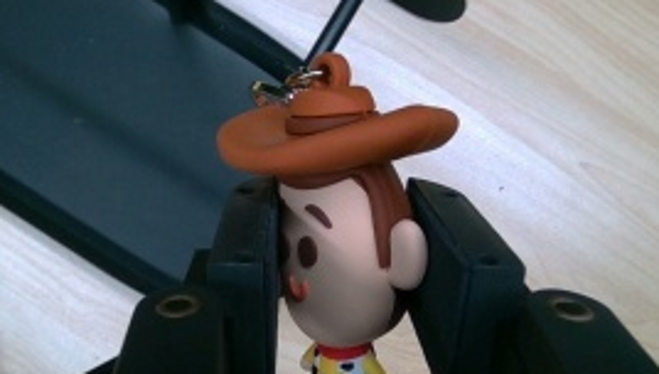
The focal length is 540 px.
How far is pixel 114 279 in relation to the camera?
30.3cm

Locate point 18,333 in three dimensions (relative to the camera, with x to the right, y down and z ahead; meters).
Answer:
(-0.180, 0.085, 0.295)

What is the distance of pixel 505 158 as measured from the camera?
329 millimetres

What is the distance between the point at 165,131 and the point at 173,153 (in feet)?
0.045

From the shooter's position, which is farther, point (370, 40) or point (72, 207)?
point (370, 40)

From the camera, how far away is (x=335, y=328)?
9.3 cm

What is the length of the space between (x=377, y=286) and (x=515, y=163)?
0.854ft

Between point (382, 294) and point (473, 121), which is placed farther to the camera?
point (473, 121)

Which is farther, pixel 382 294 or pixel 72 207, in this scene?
pixel 72 207

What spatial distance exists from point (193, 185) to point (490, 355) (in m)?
0.253

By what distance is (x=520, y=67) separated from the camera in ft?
1.094

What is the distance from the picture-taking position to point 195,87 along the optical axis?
12.30 inches

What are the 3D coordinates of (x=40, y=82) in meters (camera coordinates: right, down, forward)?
(-0.169, -0.061, 0.304)

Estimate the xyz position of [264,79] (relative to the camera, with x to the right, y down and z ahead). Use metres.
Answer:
(-0.039, -0.063, 0.316)

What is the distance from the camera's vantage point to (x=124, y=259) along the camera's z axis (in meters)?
0.302

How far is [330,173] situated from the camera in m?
0.091

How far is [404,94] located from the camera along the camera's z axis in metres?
0.326

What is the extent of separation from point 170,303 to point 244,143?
0.031 metres

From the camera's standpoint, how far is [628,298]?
329mm

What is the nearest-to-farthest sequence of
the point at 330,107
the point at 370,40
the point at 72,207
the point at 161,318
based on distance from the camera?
the point at 161,318
the point at 330,107
the point at 72,207
the point at 370,40

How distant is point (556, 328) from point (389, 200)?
0.110ft

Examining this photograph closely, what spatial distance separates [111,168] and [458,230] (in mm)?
265

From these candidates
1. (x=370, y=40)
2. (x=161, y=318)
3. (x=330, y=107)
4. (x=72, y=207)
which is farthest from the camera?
(x=370, y=40)
